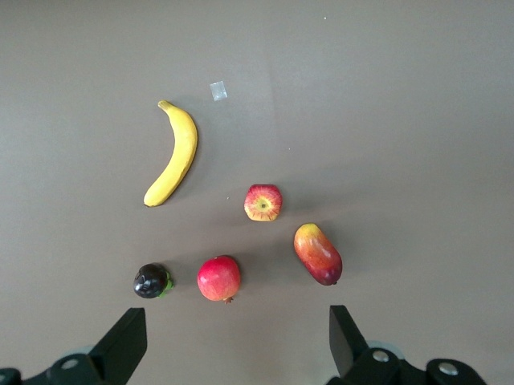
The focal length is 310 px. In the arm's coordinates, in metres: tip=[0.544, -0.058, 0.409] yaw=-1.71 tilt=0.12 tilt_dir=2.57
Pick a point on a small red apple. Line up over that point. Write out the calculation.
Small red apple: pixel (263, 202)
Spot straight below the gripper: (263, 191)
Error right in the picture ≈ 0.001 m
Error up in the picture ≈ -0.018 m
Picture right, in the arm's axes = (cos(yaw), sin(yaw)) = (cos(-1.71), sin(-1.71)) = (-0.139, -0.990)
Picture up, in the arm's axes = (-sin(yaw), cos(yaw)) = (0.990, -0.139)
Move = error right * picture right + error up * picture up = 0.001 * (-0.139, -0.990) + (-0.018) * (0.990, -0.139) = (-0.018, 0.002) m
New position = tip + move = (0.544, -0.058) + (-0.018, 0.002) = (0.526, -0.056) m
Distance to move = sqrt((-0.018)^2 + 0.002^2) = 0.018 m
Lined up before the move (within 0.02 m)? 0.018 < 0.02, so yes
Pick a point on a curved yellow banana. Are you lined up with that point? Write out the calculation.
Curved yellow banana: pixel (173, 156)
Spot straight below the gripper: (263, 191)
Error right in the picture ≈ -0.155 m
Error up in the picture ≈ 0.059 m
Picture right, in the arm's axes = (cos(yaw), sin(yaw)) = (cos(-1.71), sin(-1.71)) = (-0.139, -0.990)
Picture up, in the arm's axes = (-sin(yaw), cos(yaw)) = (0.990, -0.139)
Move = error right * picture right + error up * picture up = -0.155 * (-0.139, -0.990) + 0.059 * (0.990, -0.139) = (0.080, 0.145) m
New position = tip + move = (0.544, -0.058) + (0.080, 0.145) = (0.624, 0.087) m
Distance to move = sqrt(0.080^2 + 0.145^2) = 0.166 m
Lined up (within 0.02 m)? 0.166 >= 0.02, so no
